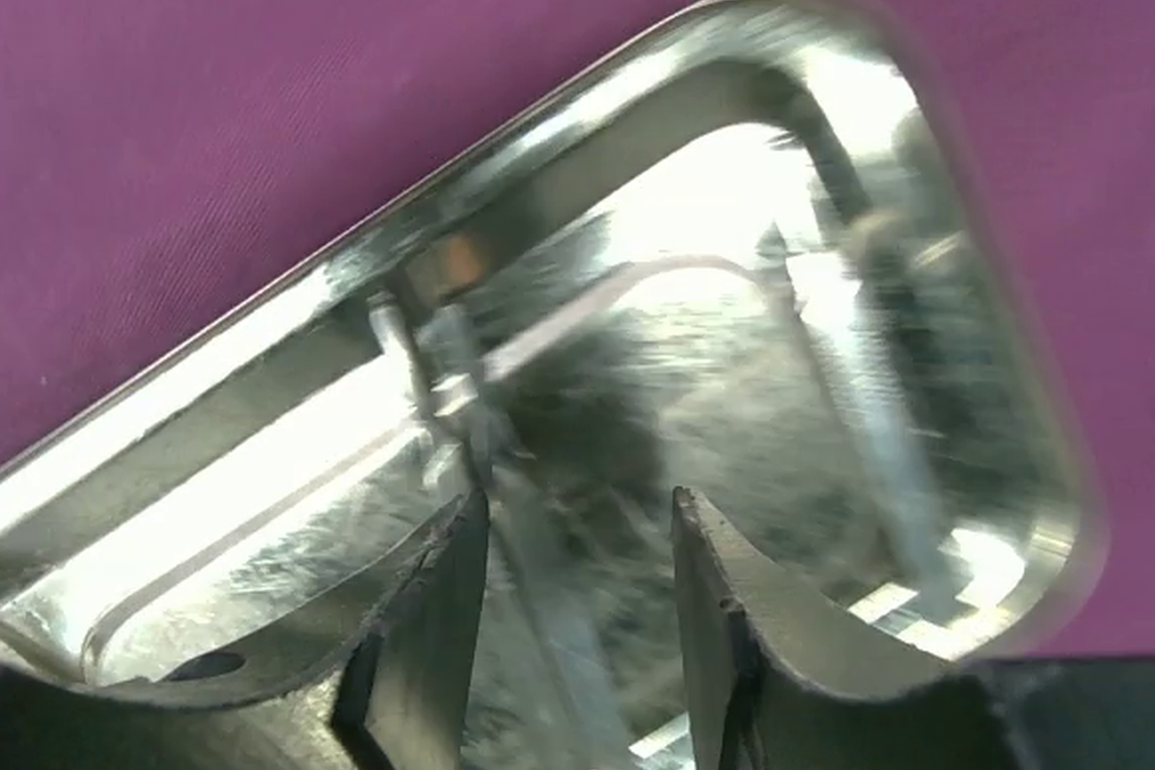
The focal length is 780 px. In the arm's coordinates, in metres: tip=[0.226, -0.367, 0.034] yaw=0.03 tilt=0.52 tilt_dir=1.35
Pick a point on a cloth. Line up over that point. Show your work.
Cloth: at (221, 68)
Spot straight below the gripper: (574, 466)
Error right in the image: about -0.057 m
Error up in the image: about 0.077 m
Image right, in the arm's axes = (cos(yaw), sin(yaw)) = (cos(0.03), sin(0.03)) = (1.000, 0.030)
Image up, in the arm's axes = (-sin(yaw), cos(yaw)) = (-0.030, 1.000)
Move = error right * image right + error up * image up = -0.057 * (1.000, 0.030) + 0.077 * (-0.030, 1.000) = (-0.059, 0.075) m
Goal = tip + move = (0.226, -0.367) + (-0.059, 0.075) = (0.167, -0.292) m
Length of the move = sqrt((-0.059)^2 + 0.075^2) = 0.095 m
Lined up already (within 0.02 m)? 0.095 >= 0.02, so no
